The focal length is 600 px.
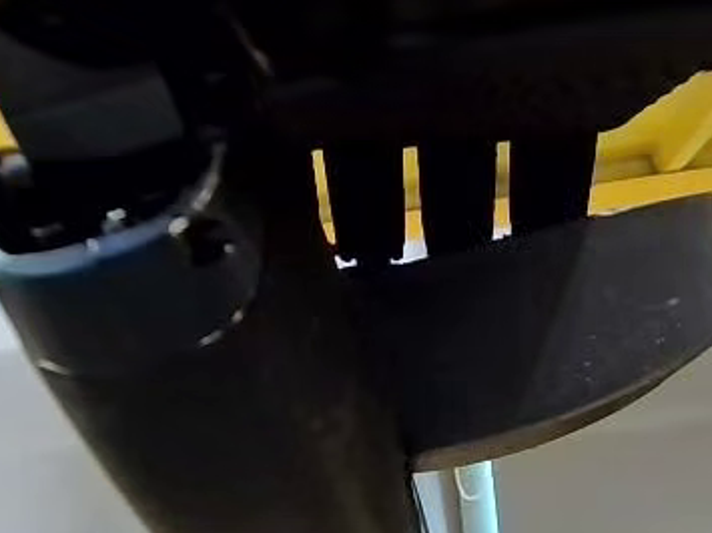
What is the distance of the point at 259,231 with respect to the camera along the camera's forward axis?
65 millimetres

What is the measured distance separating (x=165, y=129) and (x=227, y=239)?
1.2cm

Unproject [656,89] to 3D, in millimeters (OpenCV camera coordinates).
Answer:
(32, -18, 65)

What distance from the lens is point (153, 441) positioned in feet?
0.223

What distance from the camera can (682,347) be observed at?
0.282 ft

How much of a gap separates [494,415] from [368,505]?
2.2cm

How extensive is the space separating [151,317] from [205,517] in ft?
0.082

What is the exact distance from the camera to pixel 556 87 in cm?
6.5

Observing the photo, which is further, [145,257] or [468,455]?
[468,455]

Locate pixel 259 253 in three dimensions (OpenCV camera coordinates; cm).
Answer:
(-1.0, -0.1, 6.5)

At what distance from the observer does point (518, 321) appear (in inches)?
3.29

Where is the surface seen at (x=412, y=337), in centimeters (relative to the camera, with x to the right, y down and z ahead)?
(0.8, 1.0, 8.3)

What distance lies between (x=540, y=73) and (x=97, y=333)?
0.172 ft

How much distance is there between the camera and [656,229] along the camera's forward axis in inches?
3.57

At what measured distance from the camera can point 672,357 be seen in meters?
0.085

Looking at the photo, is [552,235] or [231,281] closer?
[231,281]

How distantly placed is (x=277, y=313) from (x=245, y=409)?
1.2cm

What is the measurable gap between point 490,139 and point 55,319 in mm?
51

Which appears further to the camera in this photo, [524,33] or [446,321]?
[446,321]

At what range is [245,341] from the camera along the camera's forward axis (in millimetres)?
65

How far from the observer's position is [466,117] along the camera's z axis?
0.068m
